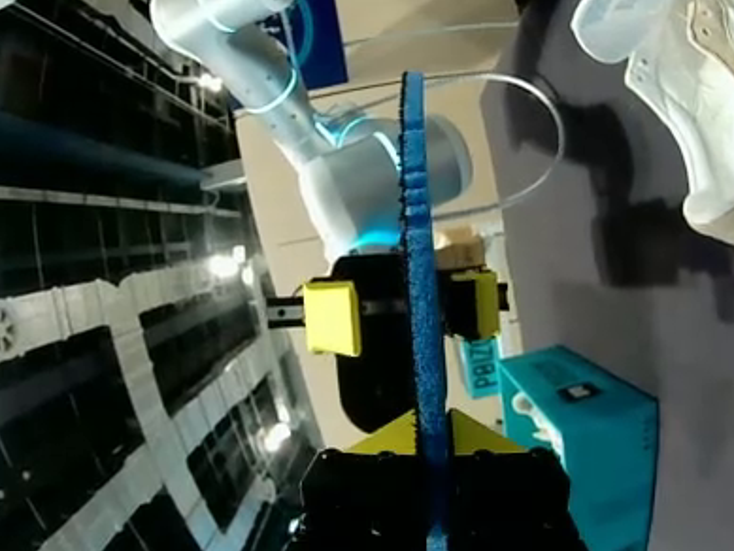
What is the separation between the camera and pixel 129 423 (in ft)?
11.95

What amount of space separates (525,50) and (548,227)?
35.1 cm

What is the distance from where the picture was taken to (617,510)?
1.294ft

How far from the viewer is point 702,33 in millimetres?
123

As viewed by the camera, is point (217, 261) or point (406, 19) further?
point (217, 261)

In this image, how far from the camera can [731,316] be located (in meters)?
0.24

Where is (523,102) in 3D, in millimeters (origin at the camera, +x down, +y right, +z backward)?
(-347, 304, -700)

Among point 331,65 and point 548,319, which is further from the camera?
point 331,65

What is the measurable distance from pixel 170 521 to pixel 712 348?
522.6cm

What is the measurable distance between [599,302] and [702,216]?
1.398ft

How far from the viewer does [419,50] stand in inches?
78.22

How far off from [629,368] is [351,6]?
2.38 m

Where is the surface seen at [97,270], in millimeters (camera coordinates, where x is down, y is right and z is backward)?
(-12, -2979, -3638)

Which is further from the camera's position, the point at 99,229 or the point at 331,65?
the point at 99,229

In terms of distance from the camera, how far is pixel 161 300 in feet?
15.28

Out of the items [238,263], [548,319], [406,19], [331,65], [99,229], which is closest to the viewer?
[548,319]

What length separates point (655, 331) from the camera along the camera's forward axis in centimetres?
38.5

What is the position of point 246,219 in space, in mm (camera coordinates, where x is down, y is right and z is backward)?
(-881, -2000, -6309)

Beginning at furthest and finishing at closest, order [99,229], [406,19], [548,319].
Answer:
1. [99,229]
2. [406,19]
3. [548,319]

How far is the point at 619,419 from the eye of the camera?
1.287ft

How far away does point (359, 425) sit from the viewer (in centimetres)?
23.6

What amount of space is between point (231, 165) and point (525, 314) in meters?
5.56

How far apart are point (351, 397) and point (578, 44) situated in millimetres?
523
